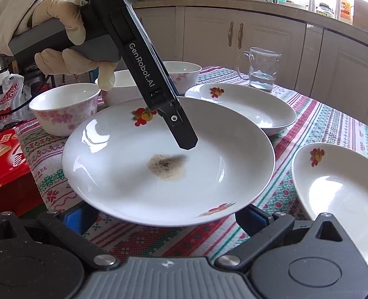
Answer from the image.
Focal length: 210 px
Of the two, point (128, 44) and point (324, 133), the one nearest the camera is point (128, 44).
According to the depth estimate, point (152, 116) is 8.2 inches from the camera.
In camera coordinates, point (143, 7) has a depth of 51.5 inches.
